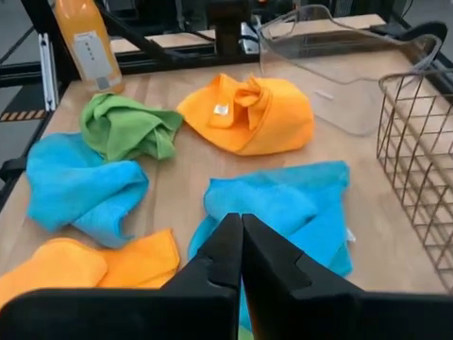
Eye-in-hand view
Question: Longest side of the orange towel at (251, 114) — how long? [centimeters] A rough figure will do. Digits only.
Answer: 23

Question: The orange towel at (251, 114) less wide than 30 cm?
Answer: Yes

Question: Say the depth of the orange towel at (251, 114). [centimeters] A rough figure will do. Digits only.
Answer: 45

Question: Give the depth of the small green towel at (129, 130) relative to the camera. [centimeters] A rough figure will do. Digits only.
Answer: 44

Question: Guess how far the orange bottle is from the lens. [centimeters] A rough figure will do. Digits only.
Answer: 51

